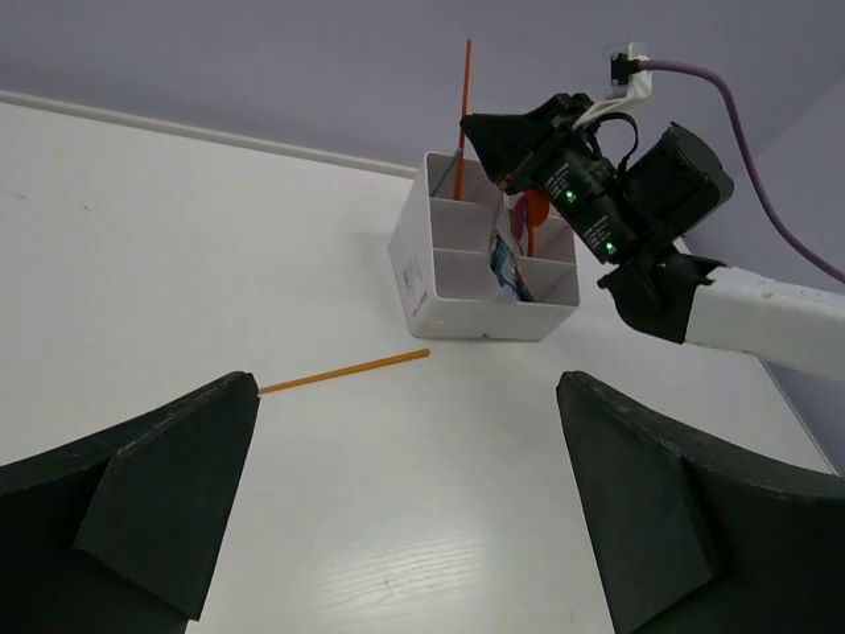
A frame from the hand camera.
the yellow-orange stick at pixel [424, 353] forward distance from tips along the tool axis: 237 mm.
